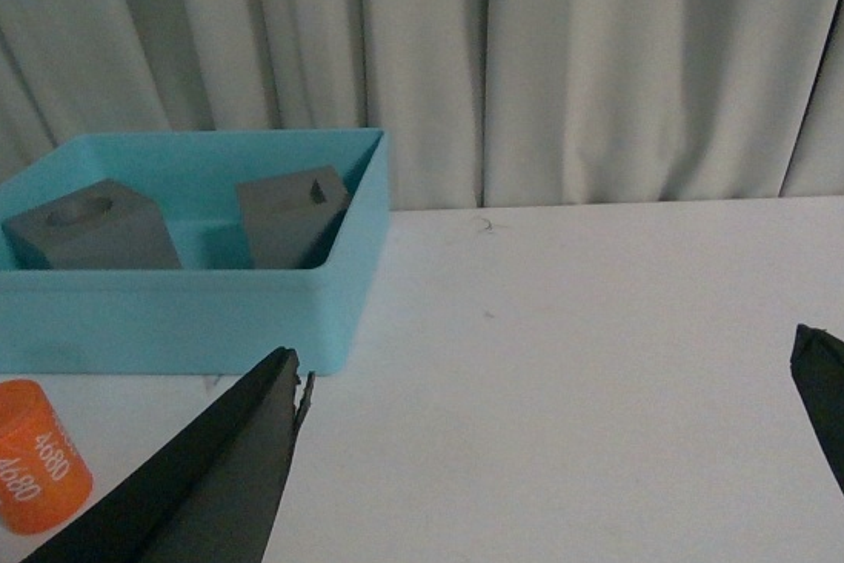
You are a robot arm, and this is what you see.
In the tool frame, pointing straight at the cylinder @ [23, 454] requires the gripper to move down.
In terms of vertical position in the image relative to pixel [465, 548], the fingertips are further up.
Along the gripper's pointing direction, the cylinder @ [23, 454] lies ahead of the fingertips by 14 centimeters.
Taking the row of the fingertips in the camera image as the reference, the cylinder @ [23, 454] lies below it.
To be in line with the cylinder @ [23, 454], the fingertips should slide 25 centimeters left.
